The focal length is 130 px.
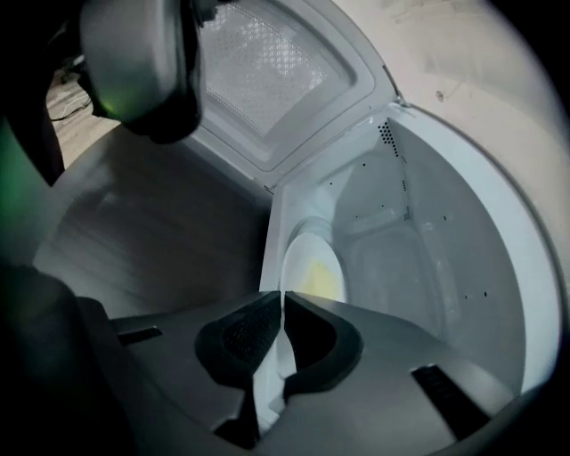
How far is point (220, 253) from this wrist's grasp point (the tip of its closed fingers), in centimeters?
9.2

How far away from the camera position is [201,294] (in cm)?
12.7

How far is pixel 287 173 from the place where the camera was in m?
0.205

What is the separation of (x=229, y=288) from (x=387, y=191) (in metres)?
0.307

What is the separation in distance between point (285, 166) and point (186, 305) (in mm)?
222

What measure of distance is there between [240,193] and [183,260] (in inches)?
5.17

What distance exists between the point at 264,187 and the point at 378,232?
11.43 inches

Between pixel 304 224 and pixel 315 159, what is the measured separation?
0.100 metres

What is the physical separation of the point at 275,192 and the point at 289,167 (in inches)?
1.84

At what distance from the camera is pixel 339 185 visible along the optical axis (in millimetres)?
224

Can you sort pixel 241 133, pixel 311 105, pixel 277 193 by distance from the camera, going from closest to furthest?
pixel 311 105 < pixel 241 133 < pixel 277 193

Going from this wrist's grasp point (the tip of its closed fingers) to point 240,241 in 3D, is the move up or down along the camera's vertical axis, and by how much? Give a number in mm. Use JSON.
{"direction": "up", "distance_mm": 33}

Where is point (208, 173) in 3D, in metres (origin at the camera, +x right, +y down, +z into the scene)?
(-0.113, -0.083, 0.183)

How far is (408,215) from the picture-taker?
0.242m

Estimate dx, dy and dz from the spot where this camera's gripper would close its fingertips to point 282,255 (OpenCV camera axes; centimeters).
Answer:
(0.7, -2.1, 4.9)

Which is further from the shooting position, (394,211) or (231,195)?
(394,211)

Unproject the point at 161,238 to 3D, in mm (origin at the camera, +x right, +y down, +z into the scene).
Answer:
(-131, 11, 116)

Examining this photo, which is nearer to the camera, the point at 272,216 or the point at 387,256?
the point at 272,216

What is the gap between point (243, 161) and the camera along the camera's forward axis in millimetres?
197

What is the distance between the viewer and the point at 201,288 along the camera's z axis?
13.0 centimetres

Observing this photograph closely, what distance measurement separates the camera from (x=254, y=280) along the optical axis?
0.587ft

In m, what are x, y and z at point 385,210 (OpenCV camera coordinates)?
(0.231, -0.039, 0.261)

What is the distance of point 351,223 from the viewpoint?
306 millimetres

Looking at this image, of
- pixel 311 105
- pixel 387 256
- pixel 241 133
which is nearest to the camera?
pixel 311 105

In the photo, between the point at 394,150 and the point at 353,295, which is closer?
the point at 394,150

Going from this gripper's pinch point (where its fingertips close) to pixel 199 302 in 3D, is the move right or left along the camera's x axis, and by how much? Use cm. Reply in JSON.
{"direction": "left", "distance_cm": 8.4}

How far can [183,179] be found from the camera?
6.01 inches
